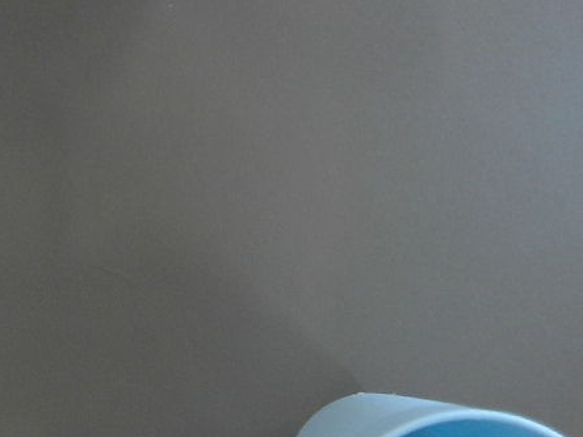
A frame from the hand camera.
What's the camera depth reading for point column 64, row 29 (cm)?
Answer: 20.7 cm
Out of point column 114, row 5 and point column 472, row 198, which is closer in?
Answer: point column 114, row 5
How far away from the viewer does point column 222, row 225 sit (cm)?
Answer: 21.7 cm
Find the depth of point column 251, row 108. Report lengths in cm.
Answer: 22.4 cm
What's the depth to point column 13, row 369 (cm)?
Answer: 19.4 cm
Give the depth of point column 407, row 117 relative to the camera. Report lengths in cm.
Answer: 24.1 cm
